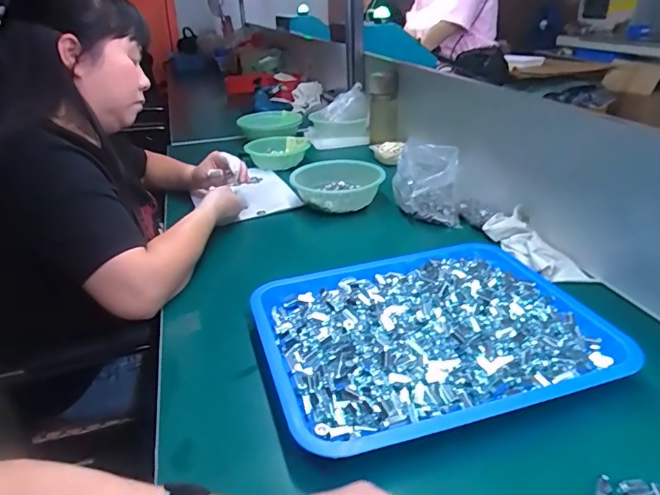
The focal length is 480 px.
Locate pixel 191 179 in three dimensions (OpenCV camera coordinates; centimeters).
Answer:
(-29.1, -14.3, 99.0)

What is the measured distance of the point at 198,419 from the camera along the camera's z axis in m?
0.50

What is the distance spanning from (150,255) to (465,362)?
43.7 centimetres

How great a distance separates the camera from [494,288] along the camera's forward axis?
62.2 centimetres

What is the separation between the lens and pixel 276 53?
223.2 cm

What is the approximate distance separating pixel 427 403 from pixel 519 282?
0.832 ft

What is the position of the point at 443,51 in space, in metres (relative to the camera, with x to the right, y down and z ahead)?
(0.457, -0.789, 1.946)

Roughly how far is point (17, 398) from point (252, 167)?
684 mm

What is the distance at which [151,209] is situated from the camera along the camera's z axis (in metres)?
0.92

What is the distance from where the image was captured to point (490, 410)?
17.99 inches

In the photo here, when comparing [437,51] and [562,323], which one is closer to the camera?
[562,323]

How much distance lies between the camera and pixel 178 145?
1.41 m

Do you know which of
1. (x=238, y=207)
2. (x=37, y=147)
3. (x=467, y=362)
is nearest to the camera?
(x=467, y=362)

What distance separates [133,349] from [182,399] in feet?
1.09

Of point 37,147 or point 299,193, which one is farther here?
point 299,193

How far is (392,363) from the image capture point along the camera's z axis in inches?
19.60

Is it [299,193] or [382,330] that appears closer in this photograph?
[382,330]

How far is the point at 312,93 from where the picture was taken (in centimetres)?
181.5

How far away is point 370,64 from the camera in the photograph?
1481mm

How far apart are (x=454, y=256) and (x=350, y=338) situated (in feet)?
0.83

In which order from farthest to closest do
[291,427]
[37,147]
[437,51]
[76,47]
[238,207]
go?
[437,51]
[238,207]
[76,47]
[37,147]
[291,427]

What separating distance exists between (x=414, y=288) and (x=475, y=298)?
0.250ft

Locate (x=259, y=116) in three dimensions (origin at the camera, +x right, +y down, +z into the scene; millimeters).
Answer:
(-211, -389, 1409)
